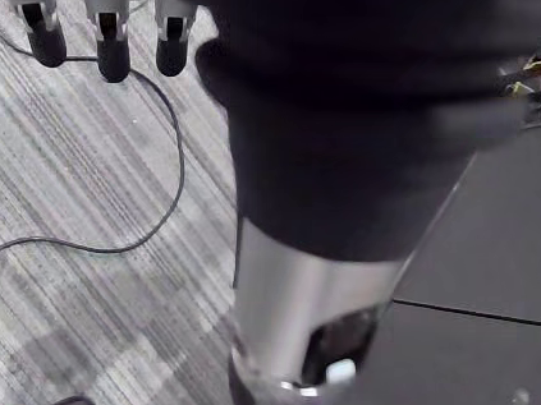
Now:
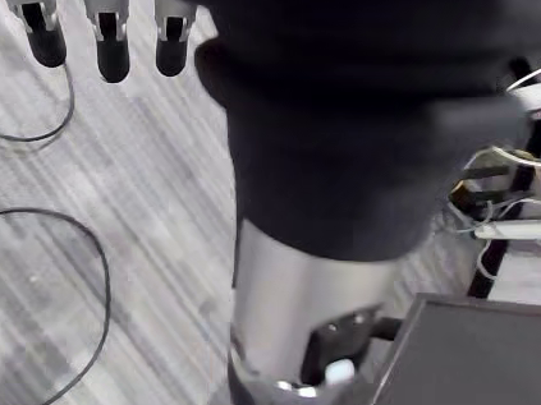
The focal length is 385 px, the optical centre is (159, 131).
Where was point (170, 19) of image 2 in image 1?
on the gripper
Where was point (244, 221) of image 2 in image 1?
on the gripper
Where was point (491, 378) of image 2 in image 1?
[528, 175]
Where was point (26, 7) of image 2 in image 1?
on the gripper
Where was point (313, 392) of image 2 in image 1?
on the gripper
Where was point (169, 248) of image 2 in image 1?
hidden
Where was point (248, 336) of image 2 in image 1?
on the gripper
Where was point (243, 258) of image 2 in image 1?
on the gripper
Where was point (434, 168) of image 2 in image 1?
on the gripper
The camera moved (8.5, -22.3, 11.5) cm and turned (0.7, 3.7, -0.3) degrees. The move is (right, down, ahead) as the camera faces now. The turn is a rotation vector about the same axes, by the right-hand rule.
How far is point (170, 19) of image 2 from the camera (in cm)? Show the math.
In image 1: it moves with the camera, so can't triangulate
Depth ≈ 14.3 cm
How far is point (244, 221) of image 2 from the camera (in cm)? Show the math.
In image 1: it moves with the camera, so can't triangulate
Depth ≈ 6.0 cm
